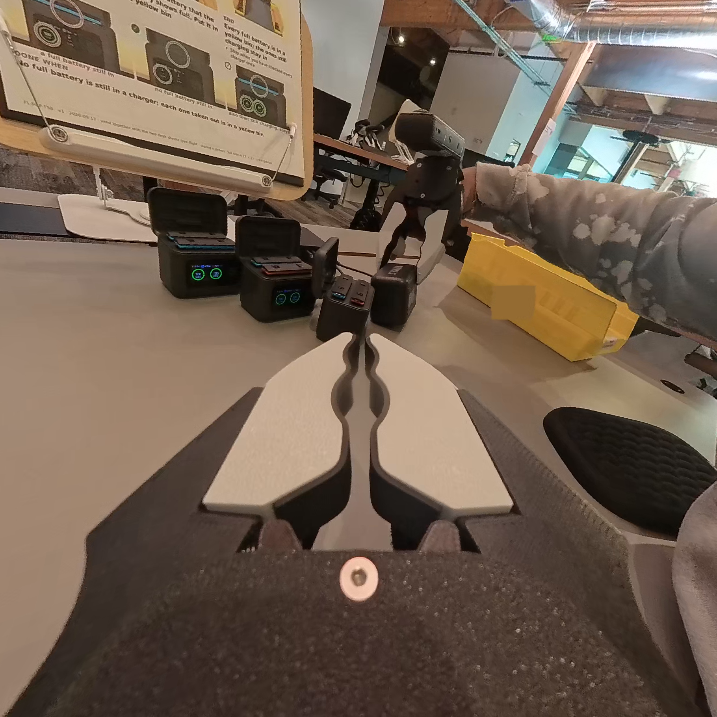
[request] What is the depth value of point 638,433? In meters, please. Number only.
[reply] 0.325
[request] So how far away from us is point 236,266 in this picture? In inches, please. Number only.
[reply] 13.7
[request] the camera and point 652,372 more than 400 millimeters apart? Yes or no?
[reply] Yes.
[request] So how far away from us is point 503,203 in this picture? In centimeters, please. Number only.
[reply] 41.9
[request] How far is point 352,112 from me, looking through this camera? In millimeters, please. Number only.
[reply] 4681
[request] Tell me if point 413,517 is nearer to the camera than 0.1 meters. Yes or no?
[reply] Yes.
